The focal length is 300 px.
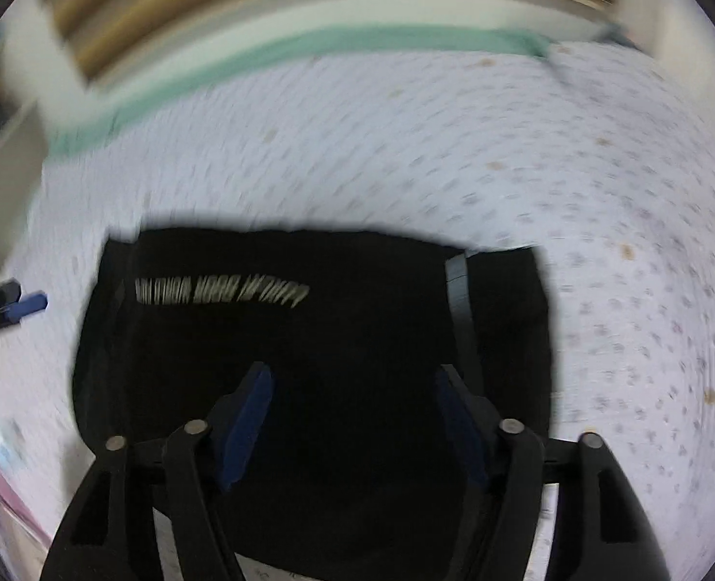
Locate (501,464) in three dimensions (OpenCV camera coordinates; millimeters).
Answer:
(42, 50, 67)

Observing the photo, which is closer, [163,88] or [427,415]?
[427,415]

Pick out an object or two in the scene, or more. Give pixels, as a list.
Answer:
- green edge band (356, 41)

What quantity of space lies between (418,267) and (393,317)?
5.3cm

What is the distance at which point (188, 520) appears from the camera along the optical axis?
42 millimetres

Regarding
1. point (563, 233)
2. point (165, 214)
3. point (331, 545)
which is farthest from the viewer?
point (165, 214)

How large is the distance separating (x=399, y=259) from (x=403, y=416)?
13.7 cm

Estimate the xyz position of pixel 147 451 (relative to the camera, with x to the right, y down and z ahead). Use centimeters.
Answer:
(-6.6, 5.1, 6.6)

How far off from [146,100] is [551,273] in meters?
1.05

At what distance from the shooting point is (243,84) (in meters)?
0.53

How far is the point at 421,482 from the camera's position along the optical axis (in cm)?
18.5

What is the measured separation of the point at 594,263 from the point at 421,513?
29.5 cm

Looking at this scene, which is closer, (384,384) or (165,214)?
(384,384)

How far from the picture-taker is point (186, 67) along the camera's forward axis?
52.1cm

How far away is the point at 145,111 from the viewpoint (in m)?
0.61

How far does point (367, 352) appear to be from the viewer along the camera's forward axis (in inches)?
9.07

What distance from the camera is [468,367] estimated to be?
0.22 meters

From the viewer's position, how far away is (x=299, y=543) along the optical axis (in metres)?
0.16
